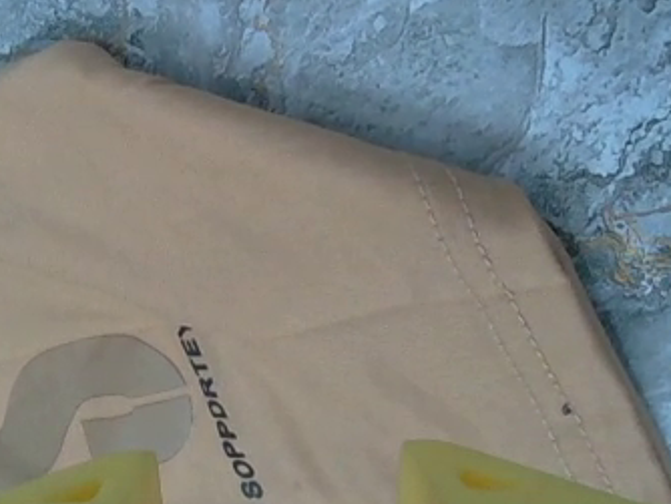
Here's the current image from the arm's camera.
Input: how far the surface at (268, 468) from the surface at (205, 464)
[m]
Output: I get 0.018 m.
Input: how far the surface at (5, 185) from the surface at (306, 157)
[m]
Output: I get 0.086 m.
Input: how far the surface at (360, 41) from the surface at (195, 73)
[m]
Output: I get 0.039 m.
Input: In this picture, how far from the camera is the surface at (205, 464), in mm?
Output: Its depth is about 202 mm.
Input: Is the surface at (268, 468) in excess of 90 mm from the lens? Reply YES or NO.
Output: YES
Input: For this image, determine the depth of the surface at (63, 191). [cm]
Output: About 19.0 cm.
